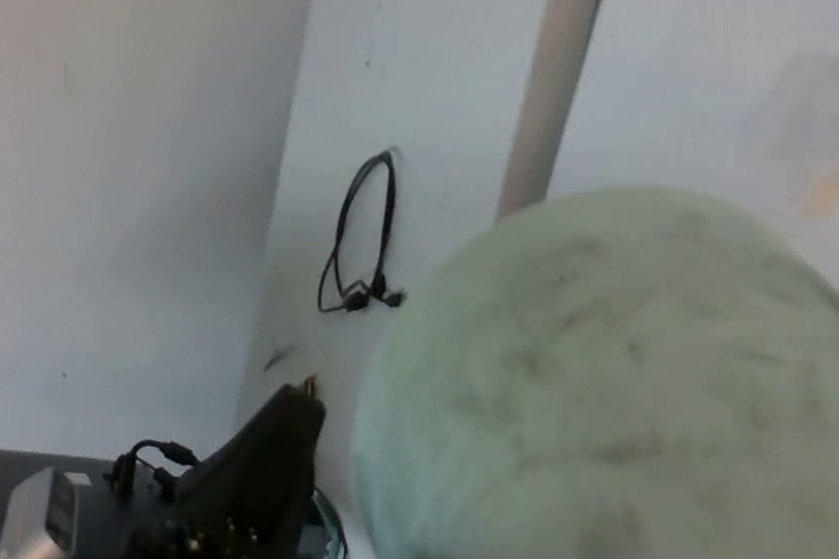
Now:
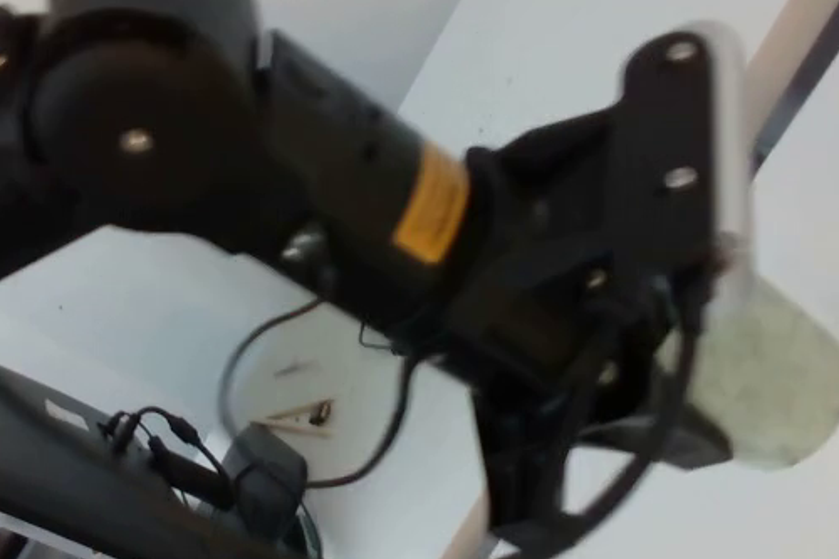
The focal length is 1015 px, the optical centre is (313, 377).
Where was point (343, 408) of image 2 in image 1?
[323, 380]
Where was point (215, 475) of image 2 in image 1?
hidden
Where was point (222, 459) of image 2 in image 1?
hidden
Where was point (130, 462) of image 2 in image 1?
[139, 502]
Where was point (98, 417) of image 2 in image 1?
[103, 467]
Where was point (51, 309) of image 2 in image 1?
[53, 380]
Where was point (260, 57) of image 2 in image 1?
moved
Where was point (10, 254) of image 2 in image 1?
moved
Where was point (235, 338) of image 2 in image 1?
[237, 346]
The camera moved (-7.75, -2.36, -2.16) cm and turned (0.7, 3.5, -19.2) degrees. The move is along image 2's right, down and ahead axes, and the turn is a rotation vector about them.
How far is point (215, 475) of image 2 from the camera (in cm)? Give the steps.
In image 1: hidden, so can't triangulate
Depth ≈ 102.5 cm
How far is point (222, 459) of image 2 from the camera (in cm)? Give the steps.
In image 1: hidden, so can't triangulate
Depth ≈ 119.4 cm
